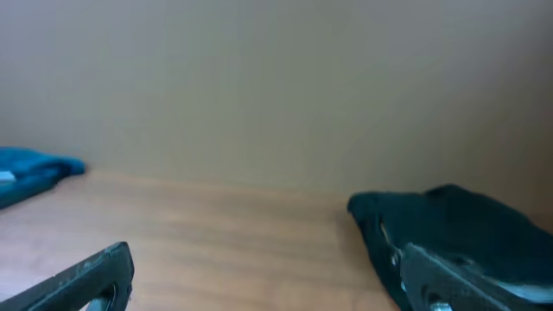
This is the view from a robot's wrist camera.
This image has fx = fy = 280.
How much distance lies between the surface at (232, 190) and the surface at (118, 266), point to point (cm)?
The surface at (232, 190) and the surface at (118, 266) sit about 55.0 cm from each other.

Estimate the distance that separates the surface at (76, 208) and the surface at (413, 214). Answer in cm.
The distance separating the surface at (76, 208) and the surface at (413, 214) is roughly 59.8 cm.

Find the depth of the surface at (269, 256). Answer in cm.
The estimated depth of the surface at (269, 256) from the camera is 42.4 cm.

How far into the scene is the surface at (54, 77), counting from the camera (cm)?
The surface at (54, 77) sits 63.6 cm from the camera.

